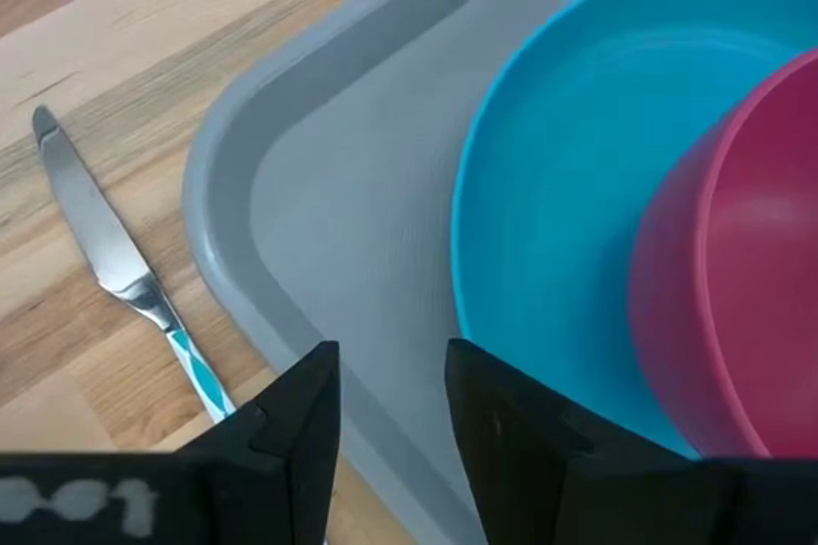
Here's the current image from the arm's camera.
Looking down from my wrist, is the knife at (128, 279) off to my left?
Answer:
Yep
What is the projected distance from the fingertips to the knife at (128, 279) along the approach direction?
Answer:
3.2 in
